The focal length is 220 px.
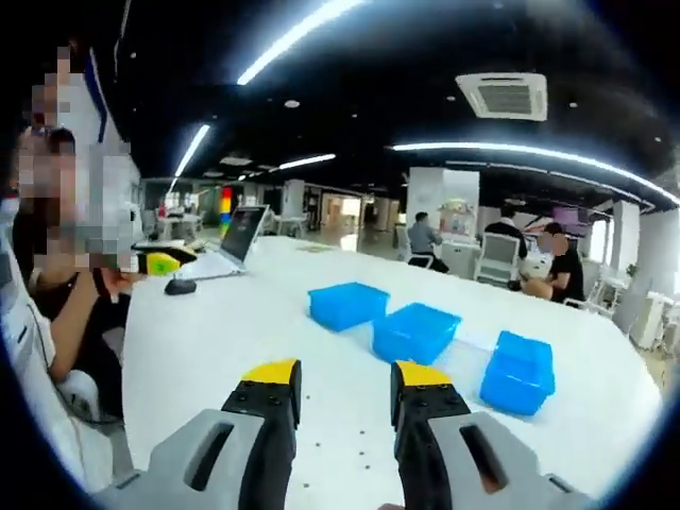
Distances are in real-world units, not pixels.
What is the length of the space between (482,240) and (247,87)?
351.8 cm

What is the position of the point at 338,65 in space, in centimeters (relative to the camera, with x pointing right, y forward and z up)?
(-7.1, 177.7, 207.3)

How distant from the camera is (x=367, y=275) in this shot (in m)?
0.899

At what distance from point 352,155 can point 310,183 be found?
3.682 feet

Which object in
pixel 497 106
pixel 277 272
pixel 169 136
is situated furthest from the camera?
pixel 169 136

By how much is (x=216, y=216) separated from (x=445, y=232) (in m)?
5.066

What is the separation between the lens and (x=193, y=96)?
2.068 m

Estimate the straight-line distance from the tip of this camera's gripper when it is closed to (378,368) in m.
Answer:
0.243

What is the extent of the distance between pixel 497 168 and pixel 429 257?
11.061 ft

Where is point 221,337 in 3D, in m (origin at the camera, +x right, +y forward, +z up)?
(-0.229, 0.353, -0.149)

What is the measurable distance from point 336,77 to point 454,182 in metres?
2.819

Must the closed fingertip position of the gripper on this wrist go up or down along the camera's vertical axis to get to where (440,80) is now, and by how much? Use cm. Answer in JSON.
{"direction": "up", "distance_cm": 198.3}

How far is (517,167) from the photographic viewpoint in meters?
3.529

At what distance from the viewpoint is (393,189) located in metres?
4.773

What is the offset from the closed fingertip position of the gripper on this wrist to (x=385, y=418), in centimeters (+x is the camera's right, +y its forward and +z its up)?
(3.9, 9.8, -14.6)

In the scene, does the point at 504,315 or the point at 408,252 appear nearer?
the point at 504,315

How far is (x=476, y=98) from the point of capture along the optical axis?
1.627m

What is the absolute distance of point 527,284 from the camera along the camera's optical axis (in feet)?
4.985

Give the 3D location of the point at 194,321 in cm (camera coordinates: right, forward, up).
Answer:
(-31.5, 38.2, -13.6)

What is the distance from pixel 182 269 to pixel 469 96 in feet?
8.993

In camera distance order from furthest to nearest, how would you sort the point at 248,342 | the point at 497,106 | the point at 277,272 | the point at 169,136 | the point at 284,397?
the point at 169,136 > the point at 497,106 > the point at 277,272 > the point at 248,342 > the point at 284,397

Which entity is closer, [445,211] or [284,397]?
[284,397]

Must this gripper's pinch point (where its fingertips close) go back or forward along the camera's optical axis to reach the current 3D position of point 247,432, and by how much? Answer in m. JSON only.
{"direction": "back", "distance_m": 0.081}

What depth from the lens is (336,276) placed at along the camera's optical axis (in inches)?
33.27

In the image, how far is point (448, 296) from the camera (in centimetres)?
70.1

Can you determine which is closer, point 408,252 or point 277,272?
point 277,272

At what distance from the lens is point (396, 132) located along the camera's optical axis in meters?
3.365
